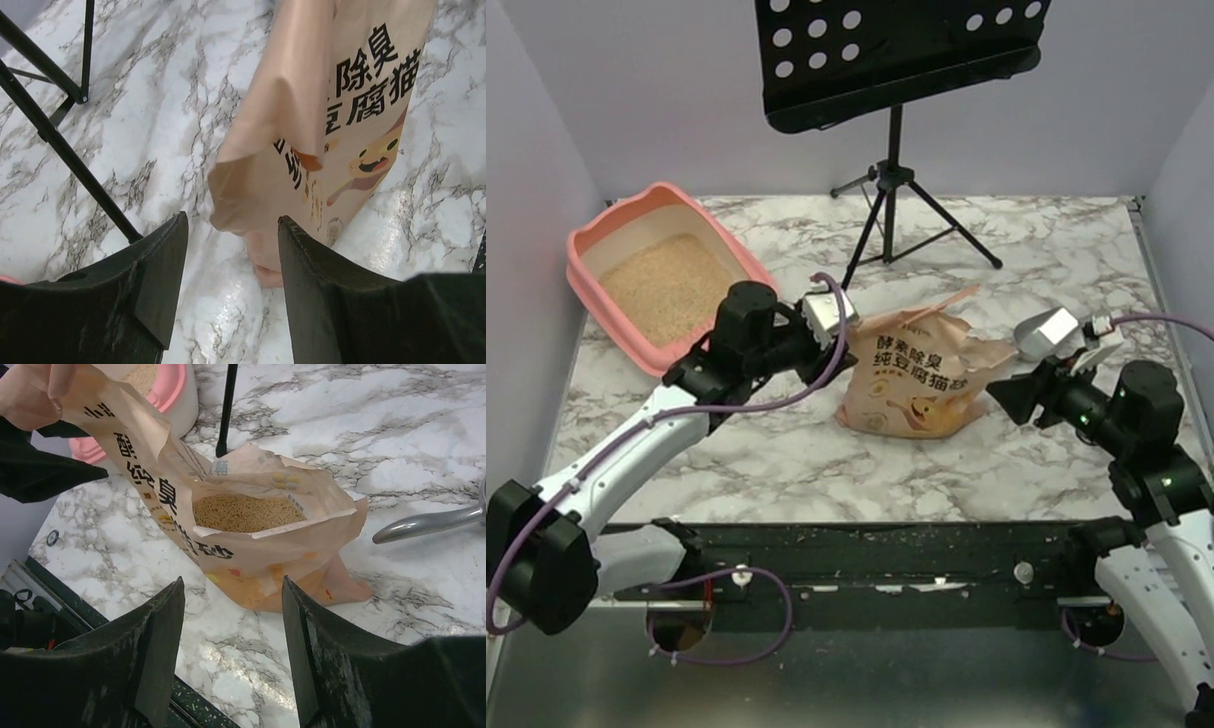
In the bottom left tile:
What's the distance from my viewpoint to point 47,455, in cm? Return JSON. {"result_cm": 25.2}
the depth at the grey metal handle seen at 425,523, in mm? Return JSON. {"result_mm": 269}
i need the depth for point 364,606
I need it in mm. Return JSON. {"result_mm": 312}
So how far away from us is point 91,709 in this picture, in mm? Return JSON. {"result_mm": 62}
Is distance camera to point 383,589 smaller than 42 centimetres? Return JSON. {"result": true}
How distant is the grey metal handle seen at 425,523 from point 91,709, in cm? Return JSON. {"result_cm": 29.1}
